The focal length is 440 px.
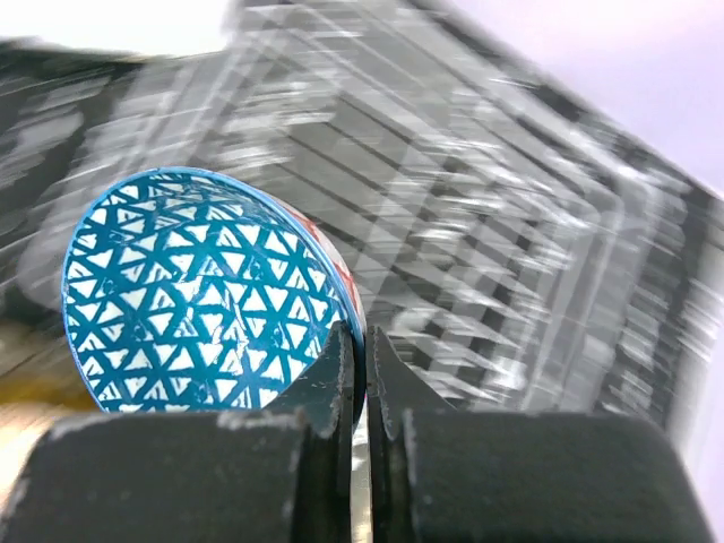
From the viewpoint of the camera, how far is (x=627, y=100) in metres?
0.530

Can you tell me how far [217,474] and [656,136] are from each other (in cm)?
68.2

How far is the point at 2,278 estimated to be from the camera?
0.355m

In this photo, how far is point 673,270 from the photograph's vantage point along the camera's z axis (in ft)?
1.881

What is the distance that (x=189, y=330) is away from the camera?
0.199m

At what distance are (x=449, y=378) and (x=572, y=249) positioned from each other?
0.727 feet

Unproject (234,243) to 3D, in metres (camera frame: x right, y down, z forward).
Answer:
(-0.055, -0.014, 0.184)

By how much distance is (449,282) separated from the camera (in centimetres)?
47.3

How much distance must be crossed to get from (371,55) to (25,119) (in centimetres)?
32.9

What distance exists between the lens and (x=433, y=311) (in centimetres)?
46.4

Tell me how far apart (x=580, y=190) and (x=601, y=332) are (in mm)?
174

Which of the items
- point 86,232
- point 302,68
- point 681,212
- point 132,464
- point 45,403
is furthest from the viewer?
point 681,212

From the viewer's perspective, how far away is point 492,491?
0.100ft

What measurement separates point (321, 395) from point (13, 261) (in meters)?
0.392

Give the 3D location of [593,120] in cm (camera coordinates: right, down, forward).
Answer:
(28.9, -19.9, 56.0)

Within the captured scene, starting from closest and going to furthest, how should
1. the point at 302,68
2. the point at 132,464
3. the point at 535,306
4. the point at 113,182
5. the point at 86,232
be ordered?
the point at 132,464
the point at 86,232
the point at 113,182
the point at 302,68
the point at 535,306

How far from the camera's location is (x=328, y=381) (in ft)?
0.307

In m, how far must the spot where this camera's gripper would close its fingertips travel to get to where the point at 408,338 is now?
0.310

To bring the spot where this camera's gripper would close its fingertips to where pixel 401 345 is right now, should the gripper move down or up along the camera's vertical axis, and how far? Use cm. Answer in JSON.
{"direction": "down", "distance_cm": 5.1}

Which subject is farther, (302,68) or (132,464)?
(302,68)

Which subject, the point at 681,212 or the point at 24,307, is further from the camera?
the point at 681,212

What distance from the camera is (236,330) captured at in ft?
0.646

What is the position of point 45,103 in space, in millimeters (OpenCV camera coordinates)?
(-276, -149, 377)

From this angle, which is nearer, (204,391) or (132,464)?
(132,464)

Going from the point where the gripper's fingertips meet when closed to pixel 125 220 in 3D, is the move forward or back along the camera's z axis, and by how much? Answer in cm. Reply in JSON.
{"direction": "forward", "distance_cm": 2.4}

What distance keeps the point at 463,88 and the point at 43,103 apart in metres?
0.414

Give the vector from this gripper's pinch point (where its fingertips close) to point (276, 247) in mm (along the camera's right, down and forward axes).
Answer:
(-34, -31, 29)
